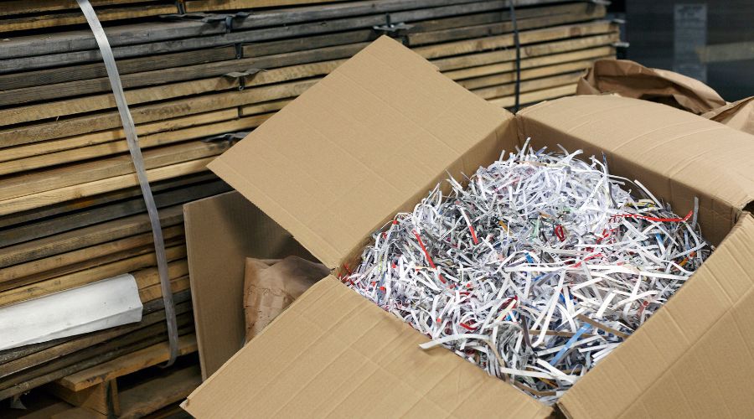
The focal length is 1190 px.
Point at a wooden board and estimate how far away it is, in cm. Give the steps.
Pixel: (126, 364)
Opposite edges: (60, 385), (194, 341)
Span in the image = sqrt((194 - 60)^2 + (385 - 341)^2) = 141 px
Real span ≈ 23.7 cm
Depth = focal length * real span / span in the image = 1190 * 23.7 / 141 = 200.0 cm
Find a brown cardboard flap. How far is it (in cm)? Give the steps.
Pixel: (357, 147)
Opposite edges: (254, 203), (465, 90)
Span in the image = sqrt((465 - 254)^2 + (203 - 90)^2) = 239 px
Real span ≈ 37.0 cm
Depth = focal length * real span / span in the image = 1190 * 37.0 / 239 = 184.2 cm
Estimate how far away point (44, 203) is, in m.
1.876
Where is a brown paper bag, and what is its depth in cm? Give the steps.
Pixel: (648, 85)
Opposite edges: (586, 73), (725, 103)
Span in the image = sqrt((725 - 586)^2 + (103 - 73)^2) = 142 px
Real span ≈ 25.2 cm
Depth = focal length * real span / span in the image = 1190 * 25.2 / 142 = 211.2 cm
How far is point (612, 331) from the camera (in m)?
1.517
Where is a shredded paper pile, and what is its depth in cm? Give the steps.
Pixel: (533, 267)
Opposite edges: (347, 282), (711, 250)
Span in the image = sqrt((711 - 347)^2 + (282 - 250)^2) = 365 px
Real span ≈ 51.2 cm
Depth = focal length * real span / span in the image = 1190 * 51.2 / 365 = 166.9 cm
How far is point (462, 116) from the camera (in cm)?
189.6
